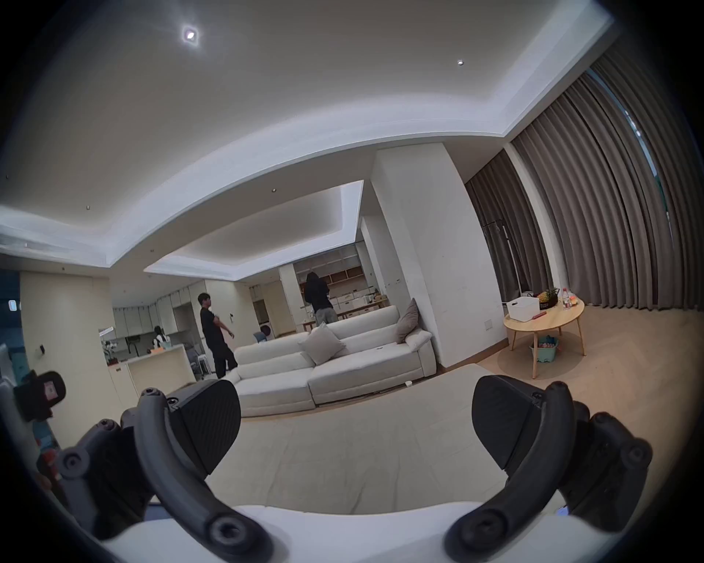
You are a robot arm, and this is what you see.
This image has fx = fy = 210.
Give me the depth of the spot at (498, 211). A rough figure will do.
about 2.9 m

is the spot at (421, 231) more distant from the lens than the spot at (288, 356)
no

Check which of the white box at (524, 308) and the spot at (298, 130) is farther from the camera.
the spot at (298, 130)

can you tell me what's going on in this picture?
it's a tilted fisheye view of a bright open living space with a pale sofa, a small round wooden table by grey curtains, a few people in the background, and black gripper parts in the foreground.

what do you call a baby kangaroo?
a joey

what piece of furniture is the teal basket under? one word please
table

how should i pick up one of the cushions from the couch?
pinch a corner and lift gently

